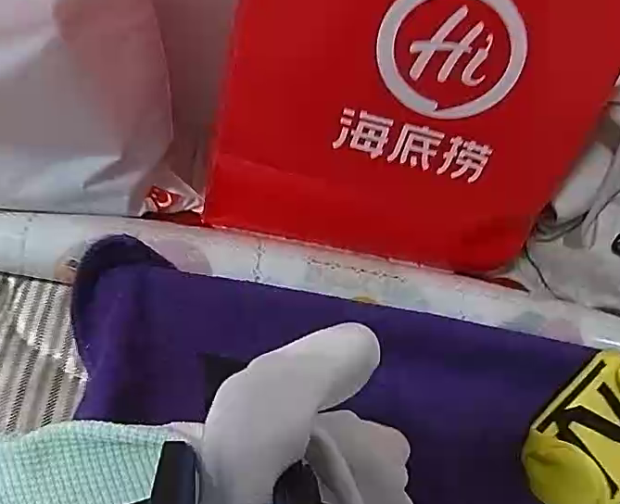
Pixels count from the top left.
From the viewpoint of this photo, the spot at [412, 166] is 13.4 inches away.
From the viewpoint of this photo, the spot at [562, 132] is 12.9 inches away.
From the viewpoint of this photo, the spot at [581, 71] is 11.8 inches away.
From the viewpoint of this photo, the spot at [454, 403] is 12.2 inches away.
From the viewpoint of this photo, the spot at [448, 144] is 13.0 inches away.
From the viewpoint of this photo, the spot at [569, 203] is 15.5 inches away.
